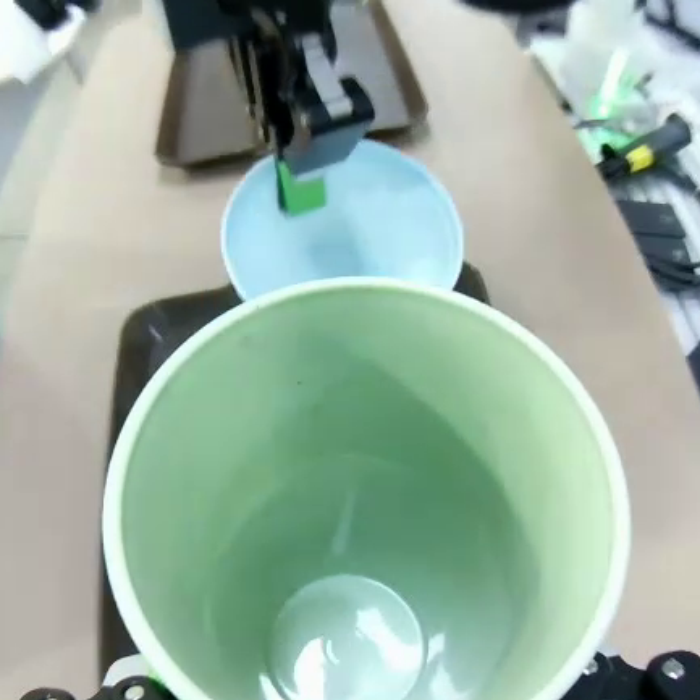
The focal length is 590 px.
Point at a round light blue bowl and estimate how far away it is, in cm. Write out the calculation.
Location: (385, 222)
Edges: (222, 225), (456, 212)
Span in pixels = sqrt((456 - 222)^2 + (225 - 212)^2) = 234 px
Physical span: about 11.3 cm
Depth = focal length * physical span / span in pixels = 590 * 11.3 / 234 = 28.5 cm
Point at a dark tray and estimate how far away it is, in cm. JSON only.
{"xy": [159, 327], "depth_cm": 46.7}
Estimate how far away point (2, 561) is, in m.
0.402
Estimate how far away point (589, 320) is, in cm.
43.3
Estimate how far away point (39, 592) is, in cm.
38.7
